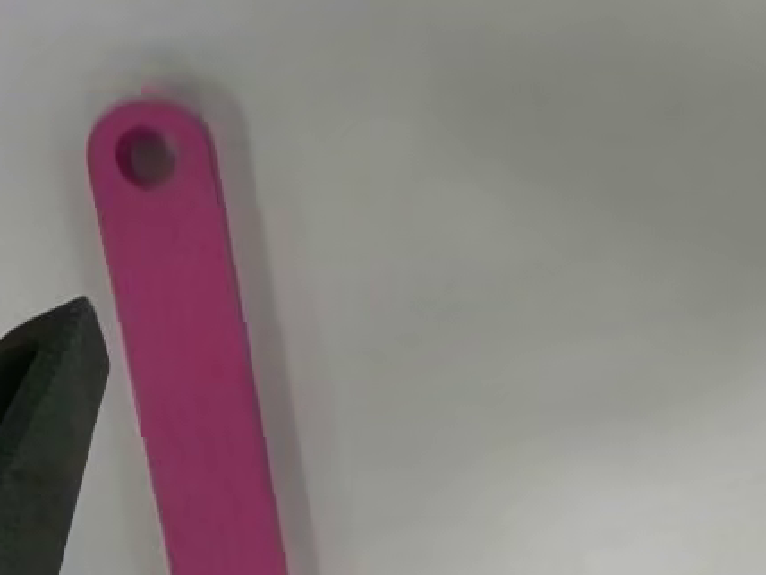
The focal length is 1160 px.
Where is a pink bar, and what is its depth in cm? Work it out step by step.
Pixel: (154, 181)
Endpoints: (153, 485), (269, 464)
Span in the image = √((269 - 153)² + (485 - 464)²) = 118 px
Physical span ≈ 1.9 cm
Distance from the camera = focal length × physical span / span in the image = 1160 × 1.9 / 118 = 18.7 cm
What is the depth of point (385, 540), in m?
0.195
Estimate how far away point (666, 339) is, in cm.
18.8
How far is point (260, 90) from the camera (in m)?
0.177
